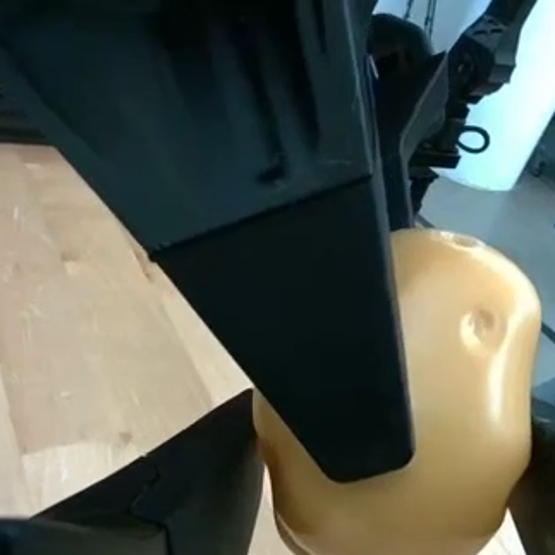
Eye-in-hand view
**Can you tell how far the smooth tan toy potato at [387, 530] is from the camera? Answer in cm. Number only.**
8.4

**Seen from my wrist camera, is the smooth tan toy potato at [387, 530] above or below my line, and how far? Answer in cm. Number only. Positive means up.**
-0.4

